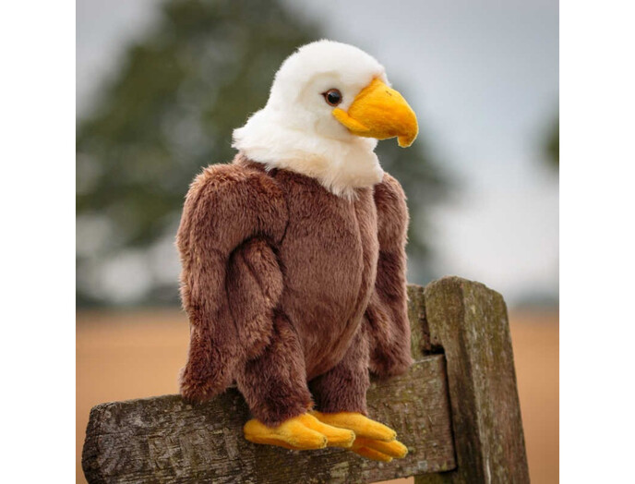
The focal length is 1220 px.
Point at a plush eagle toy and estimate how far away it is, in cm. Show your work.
Location: (303, 259)
Edge pixels: (288, 447), (321, 41)
Apparent span = √((321 - 288)² + (447 - 41)²) = 407 px
Physical span ≈ 28.6 cm
Depth = focal length · physical span / apparent span = 1220 · 28.6 / 407 = 85.7 cm
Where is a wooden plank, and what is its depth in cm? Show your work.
Location: (234, 458)
Edge pixels: (85, 450), (450, 425)
Apparent span = √((450 - 85)² + (450 - 425)²) = 366 px
Physical span ≈ 26.8 cm
Depth = focal length · physical span / apparent span = 1220 · 26.8 / 366 = 89.3 cm
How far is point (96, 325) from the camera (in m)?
1.049
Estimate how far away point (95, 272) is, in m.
1.061
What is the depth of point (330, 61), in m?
0.856
